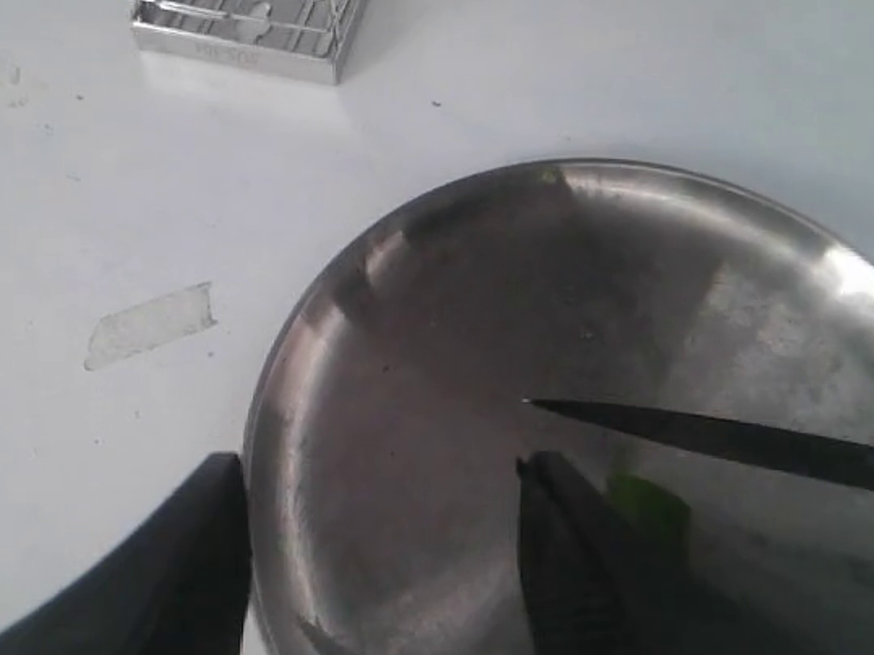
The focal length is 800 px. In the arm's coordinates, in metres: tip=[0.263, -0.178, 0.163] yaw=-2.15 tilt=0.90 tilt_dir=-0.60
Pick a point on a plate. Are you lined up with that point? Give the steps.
Plate: at (425, 352)
Going straight down, the gripper lands at: (367, 647)
Offset right in the image: about 0.020 m
Offset up in the image: about 0.101 m
Image right, in the arm's axes = (cos(yaw), sin(yaw)) = (cos(-2.15), sin(-2.15)) = (-0.547, -0.837)
Image up, in the arm's axes = (-sin(yaw), cos(yaw)) = (0.837, -0.547)
Move = offset right * image right + offset up * image up = 0.020 * (-0.547, -0.837) + 0.101 * (0.837, -0.547) = (0.074, -0.072) m
Goal = tip + move = (0.263, -0.178) + (0.074, -0.072) = (0.337, -0.250) m
Length of the move = sqrt(0.074^2 + (-0.072)^2) = 0.103 m
Lined up (within 0.02 m)? 0.103 >= 0.02, so no
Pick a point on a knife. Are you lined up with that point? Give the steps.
Knife: at (717, 436)
Going straight down, the gripper lands at: (367, 647)
Offset right in the image: about 0.121 m
Offset up in the image: about 0.069 m
Image right, in the arm's axes = (cos(yaw), sin(yaw)) = (cos(-2.15), sin(-2.15)) = (-0.547, -0.837)
Image up, in the arm's axes = (-sin(yaw), cos(yaw)) = (0.837, -0.547)
Move = offset right * image right + offset up * image up = 0.121 * (-0.547, -0.837) + 0.069 * (0.837, -0.547) = (-0.008, -0.139) m
Goal = tip + move = (0.263, -0.178) + (-0.008, -0.139) = (0.255, -0.317) m
Length of the move = sqrt((-0.008)^2 + (-0.139)^2) = 0.139 m
Lined up (within 0.02 m)? 0.139 >= 0.02, so no
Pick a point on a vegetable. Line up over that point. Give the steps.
Vegetable: at (651, 506)
Going straight down, the gripper lands at: (367, 647)
Offset right in the image: about 0.090 m
Offset up in the image: about 0.041 m
Image right, in the arm's axes = (cos(yaw), sin(yaw)) = (cos(-2.15), sin(-2.15)) = (-0.547, -0.837)
Image up, in the arm's axes = (-sin(yaw), cos(yaw)) = (0.837, -0.547)
Move = offset right * image right + offset up * image up = 0.090 * (-0.547, -0.837) + 0.041 * (0.837, -0.547) = (-0.015, -0.098) m
Goal = tip + move = (0.263, -0.178) + (-0.015, -0.098) = (0.248, -0.276) m
Length of the move = sqrt((-0.015)^2 + (-0.098)^2) = 0.099 m
Lined up to begin with (within 0.02 m)? 0.099 >= 0.02, so no
